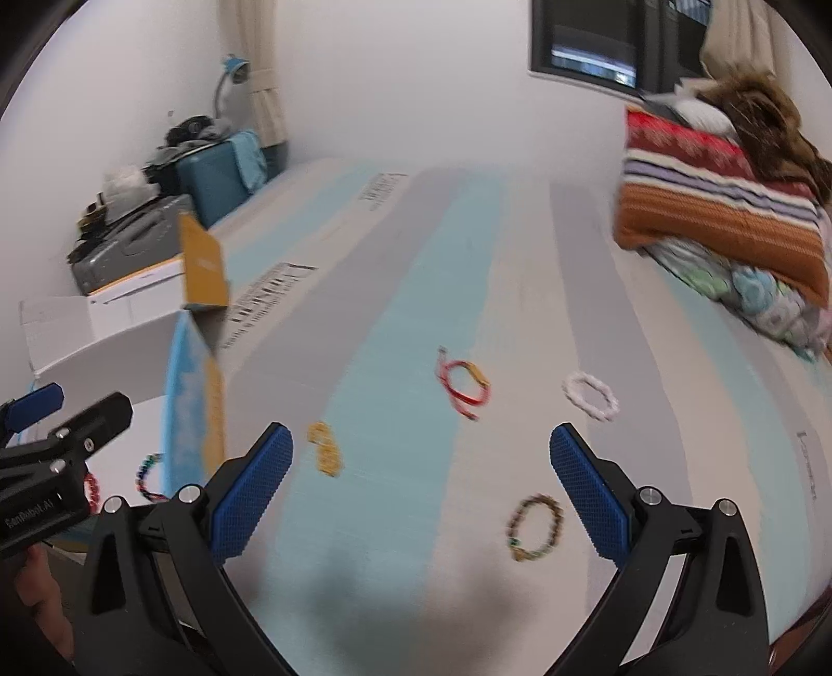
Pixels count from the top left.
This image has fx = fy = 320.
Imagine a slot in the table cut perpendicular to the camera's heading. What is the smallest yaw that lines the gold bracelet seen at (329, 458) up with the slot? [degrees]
64
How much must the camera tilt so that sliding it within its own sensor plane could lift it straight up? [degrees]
42
